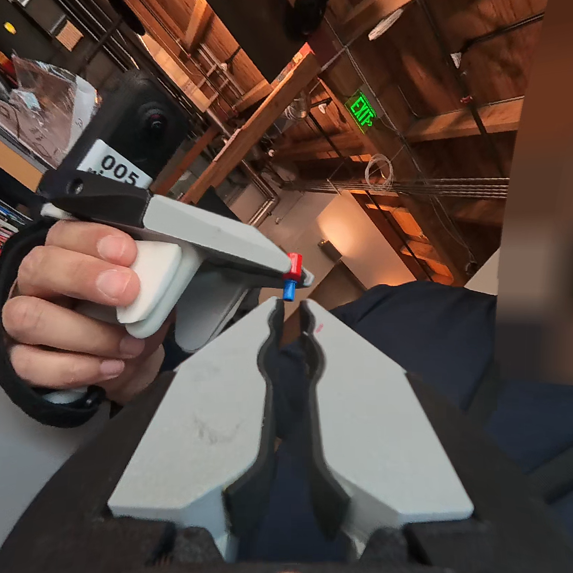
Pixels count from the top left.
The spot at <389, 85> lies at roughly 4.3 m from the camera.
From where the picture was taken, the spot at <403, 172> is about 4.6 m away.
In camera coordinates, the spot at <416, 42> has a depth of 3.7 m.
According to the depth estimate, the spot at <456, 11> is 3.2 m from the camera.
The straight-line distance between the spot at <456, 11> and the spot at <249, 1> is 1.8 m.
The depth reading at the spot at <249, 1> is 3.7 m.
